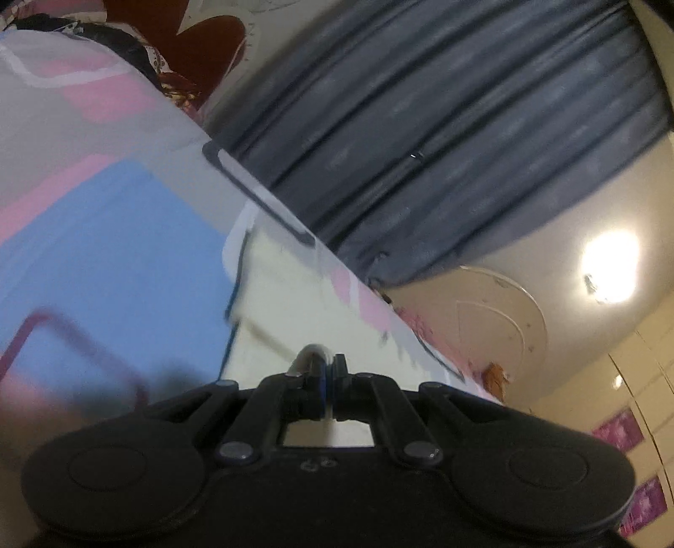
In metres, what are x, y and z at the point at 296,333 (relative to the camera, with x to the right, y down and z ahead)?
(-0.036, 0.053, 0.349)

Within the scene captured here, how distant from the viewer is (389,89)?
104.6cm

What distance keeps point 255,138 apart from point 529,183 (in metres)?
1.280

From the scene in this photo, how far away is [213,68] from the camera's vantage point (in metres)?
1.011

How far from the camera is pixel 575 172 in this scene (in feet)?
3.819

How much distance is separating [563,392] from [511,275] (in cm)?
164.9

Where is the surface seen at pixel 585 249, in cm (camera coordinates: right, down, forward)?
(162.1, -23.1, 149.3)

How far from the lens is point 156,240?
26.3 centimetres

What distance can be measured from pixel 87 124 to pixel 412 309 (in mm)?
1651

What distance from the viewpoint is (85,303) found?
175 millimetres

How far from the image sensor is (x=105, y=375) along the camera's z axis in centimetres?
16.3

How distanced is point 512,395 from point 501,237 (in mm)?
1621

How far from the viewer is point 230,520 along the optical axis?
41 millimetres

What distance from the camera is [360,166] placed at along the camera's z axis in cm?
127.5

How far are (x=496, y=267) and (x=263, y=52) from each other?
1562 mm

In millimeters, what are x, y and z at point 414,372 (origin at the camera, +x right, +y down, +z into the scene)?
(153, 154, 535)

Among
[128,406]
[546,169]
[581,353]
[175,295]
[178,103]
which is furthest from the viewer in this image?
[581,353]

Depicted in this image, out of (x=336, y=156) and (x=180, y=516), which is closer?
(x=180, y=516)

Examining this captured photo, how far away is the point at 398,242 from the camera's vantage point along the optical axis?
138.6 centimetres

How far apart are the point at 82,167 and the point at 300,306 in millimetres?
297

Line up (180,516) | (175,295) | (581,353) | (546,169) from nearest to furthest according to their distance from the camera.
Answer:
(180,516) → (175,295) → (546,169) → (581,353)

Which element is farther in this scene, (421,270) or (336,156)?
(421,270)
